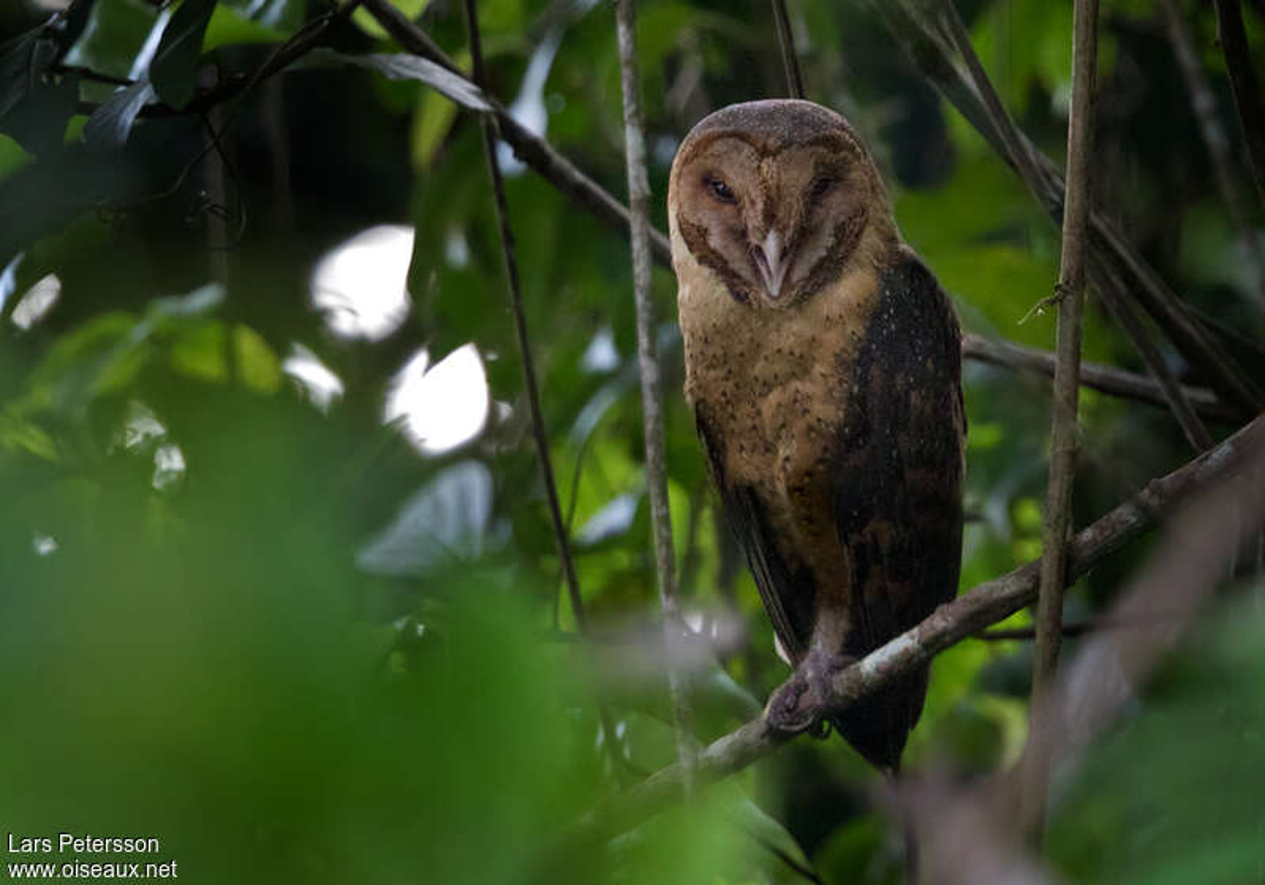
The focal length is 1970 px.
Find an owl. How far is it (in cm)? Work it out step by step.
Position in the image: (819, 395)
Edge pixels: (762, 101), (891, 770)
Size in the image = √((891 − 762)² + (770 − 101)²) = 681 px
Real size ≈ 29.0 cm
Depth = focal length × real size ÷ size in the image = 1970 × 29.0 ÷ 681 = 83.9 cm
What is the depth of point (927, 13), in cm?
83.0
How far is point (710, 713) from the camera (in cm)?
90.3
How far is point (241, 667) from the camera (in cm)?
41.4
